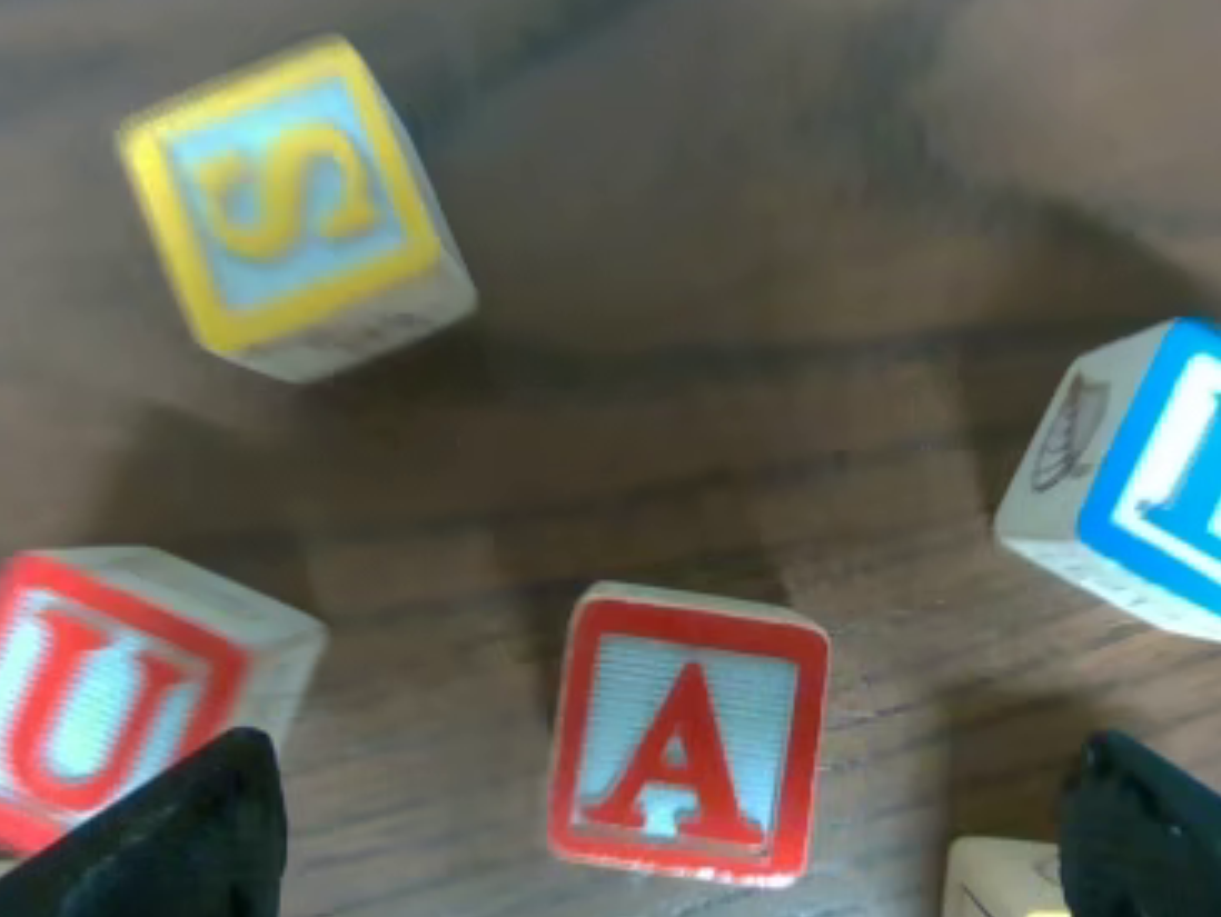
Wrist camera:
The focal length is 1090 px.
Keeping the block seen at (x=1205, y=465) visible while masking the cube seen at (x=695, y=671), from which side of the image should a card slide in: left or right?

left

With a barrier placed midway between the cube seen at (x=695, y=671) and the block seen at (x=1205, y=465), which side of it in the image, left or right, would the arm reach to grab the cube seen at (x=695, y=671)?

left

